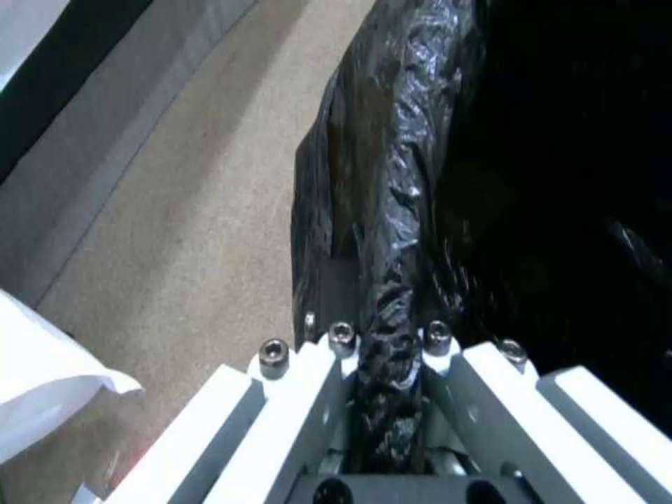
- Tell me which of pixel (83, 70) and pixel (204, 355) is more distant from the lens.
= pixel (204, 355)
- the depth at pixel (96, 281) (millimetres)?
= 486
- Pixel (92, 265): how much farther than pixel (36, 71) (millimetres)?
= 191
